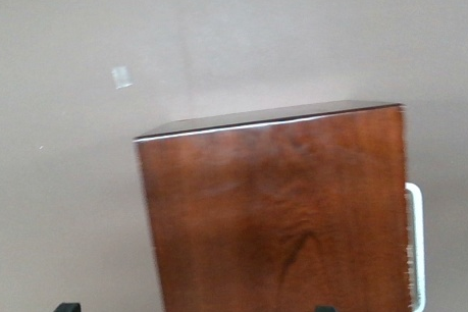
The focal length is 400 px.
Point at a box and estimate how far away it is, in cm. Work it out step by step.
Position in the image: (287, 253)
Endpoints: (159, 279), (406, 248)
Size in pixels = √((406 − 159)² + (279 − 248)²) = 249 px
Actual size ≈ 25.1 cm
Depth = focal length × actual size ÷ size in pixels = 400 × 25.1 ÷ 249 = 40.3 cm
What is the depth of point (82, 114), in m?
0.585
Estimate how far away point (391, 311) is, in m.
0.403
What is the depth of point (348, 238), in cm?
39.0
